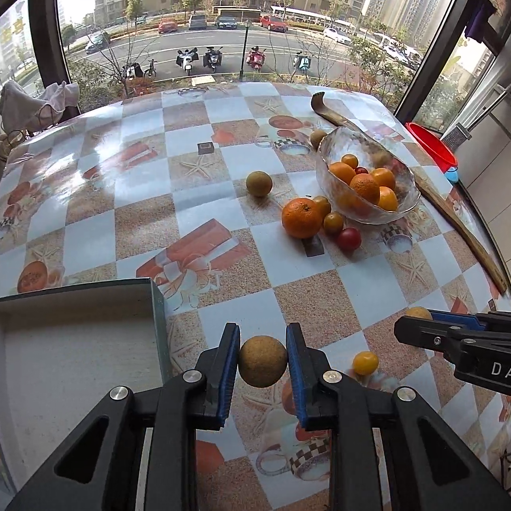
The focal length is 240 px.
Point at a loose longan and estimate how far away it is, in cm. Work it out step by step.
Position in the image: (259, 183)
Opposite edges: (247, 176), (270, 192)
Span in pixels = sqrt((270 - 247)^2 + (192 - 176)^2) = 28 px
Physical span ≈ 2.8 cm
Depth = focal length * physical span / span in pixels = 240 * 2.8 / 28 = 24.0 cm
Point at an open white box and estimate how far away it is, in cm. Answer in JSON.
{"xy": [63, 353], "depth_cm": 15.1}
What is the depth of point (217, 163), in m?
0.261
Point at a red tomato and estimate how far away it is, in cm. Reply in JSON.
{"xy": [348, 239], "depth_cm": 22.4}
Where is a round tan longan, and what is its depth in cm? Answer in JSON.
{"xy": [263, 362], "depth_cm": 10.2}
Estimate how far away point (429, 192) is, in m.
0.292
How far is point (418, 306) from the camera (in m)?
0.223
